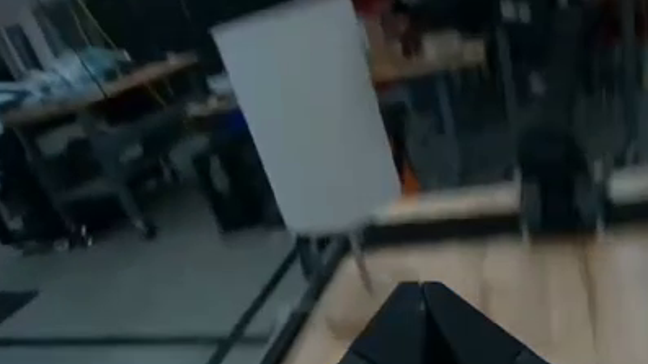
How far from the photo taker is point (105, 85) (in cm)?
350.6

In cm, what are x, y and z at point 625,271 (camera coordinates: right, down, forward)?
(39.0, 11.5, 63.8)

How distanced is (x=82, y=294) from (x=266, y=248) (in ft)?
3.71

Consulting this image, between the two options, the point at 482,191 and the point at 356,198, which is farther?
the point at 482,191

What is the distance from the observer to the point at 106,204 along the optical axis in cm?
410.6

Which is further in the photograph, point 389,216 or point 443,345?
point 389,216

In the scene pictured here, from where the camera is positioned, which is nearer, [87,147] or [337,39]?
[337,39]

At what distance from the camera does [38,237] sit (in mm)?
4056

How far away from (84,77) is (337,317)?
10.798 feet

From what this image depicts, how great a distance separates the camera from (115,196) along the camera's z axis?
159.04 inches

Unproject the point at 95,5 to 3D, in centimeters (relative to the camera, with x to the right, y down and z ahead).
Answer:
(-181.5, -140.5, 454.3)

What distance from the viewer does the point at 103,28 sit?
4551 mm

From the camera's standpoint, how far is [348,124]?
60.0cm

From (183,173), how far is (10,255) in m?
1.44

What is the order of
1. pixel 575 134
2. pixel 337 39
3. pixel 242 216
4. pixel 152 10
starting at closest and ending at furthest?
pixel 337 39, pixel 575 134, pixel 242 216, pixel 152 10

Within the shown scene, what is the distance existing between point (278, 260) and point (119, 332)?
843mm

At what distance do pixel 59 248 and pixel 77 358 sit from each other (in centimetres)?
174.5

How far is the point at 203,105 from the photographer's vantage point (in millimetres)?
3311

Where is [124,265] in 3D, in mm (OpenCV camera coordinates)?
(-1243, 529, 3447)

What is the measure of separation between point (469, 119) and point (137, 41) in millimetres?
2781

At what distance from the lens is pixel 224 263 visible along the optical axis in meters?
3.03

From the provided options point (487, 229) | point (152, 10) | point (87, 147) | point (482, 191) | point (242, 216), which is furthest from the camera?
point (152, 10)

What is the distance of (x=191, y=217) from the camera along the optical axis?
387.9cm
